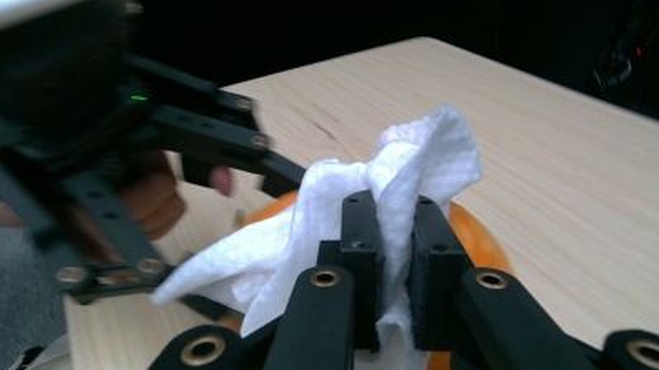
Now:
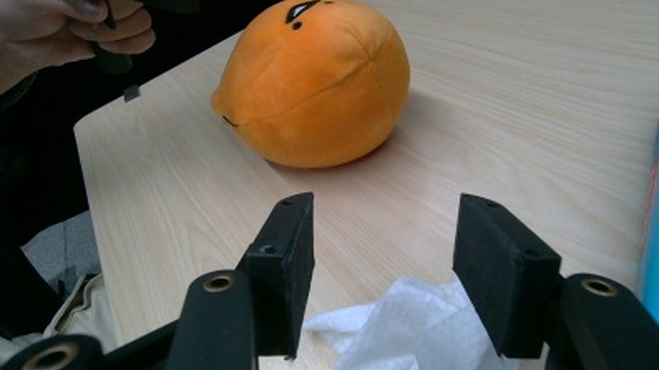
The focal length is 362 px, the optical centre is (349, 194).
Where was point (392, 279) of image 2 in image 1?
out of view
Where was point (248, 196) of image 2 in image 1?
hidden
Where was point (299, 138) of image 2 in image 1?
hidden
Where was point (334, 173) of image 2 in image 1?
hidden
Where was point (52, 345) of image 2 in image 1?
on the gripper
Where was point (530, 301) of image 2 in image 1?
on the gripper
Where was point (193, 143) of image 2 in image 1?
[211, 215]
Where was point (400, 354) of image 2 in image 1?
out of view
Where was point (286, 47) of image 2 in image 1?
hidden
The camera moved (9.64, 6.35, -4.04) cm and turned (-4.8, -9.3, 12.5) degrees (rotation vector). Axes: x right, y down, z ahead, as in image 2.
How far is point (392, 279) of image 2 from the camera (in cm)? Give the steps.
In image 1: out of view, so can't triangulate
Depth ~ 19.7 cm
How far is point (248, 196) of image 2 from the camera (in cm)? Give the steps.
In image 1: hidden, so can't triangulate
Depth ~ 28.1 cm
